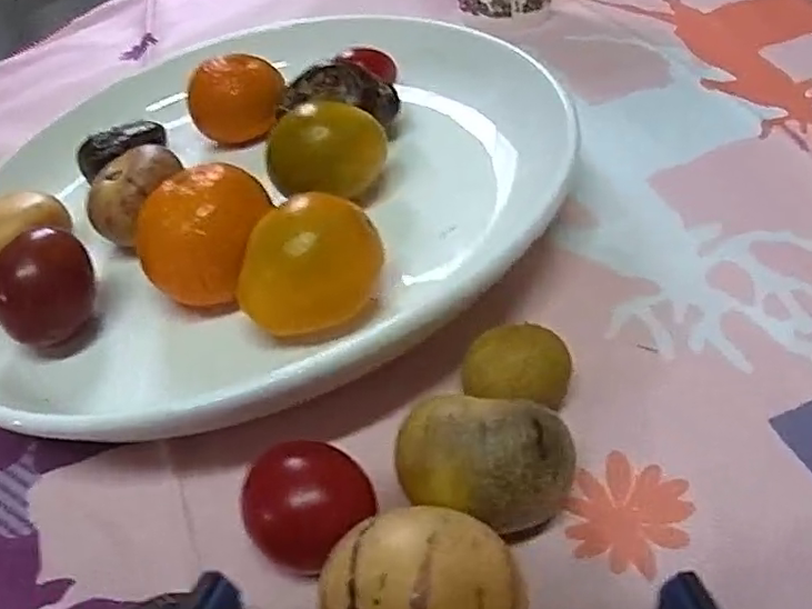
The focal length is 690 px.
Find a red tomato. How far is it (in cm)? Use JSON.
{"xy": [309, 503], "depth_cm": 14.4}
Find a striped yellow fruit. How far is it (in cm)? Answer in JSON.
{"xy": [422, 596], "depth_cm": 11.5}
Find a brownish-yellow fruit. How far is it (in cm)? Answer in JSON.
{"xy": [487, 462], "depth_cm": 13.8}
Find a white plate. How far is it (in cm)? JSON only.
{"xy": [481, 196], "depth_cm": 23.1}
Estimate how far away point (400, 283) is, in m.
0.207
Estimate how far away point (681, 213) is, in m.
0.226
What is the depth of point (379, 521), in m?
0.128
